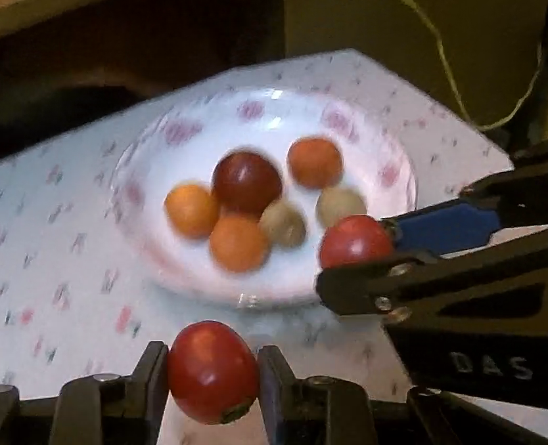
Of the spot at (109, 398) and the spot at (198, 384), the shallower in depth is the spot at (109, 398).
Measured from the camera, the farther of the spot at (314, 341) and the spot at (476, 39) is the spot at (476, 39).
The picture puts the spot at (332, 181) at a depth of 30.2 cm.
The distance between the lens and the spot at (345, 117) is 32.6 cm.
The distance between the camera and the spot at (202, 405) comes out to 13.4 cm.
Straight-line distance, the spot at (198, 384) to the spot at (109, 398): 3.7 cm.
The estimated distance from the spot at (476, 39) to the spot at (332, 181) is 37.1 cm.
